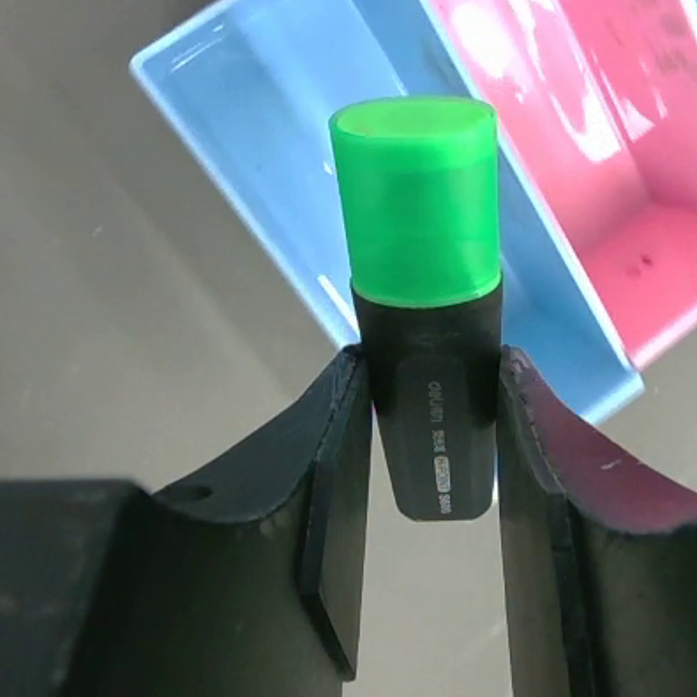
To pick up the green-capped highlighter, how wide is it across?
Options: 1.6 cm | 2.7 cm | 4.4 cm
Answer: 2.7 cm
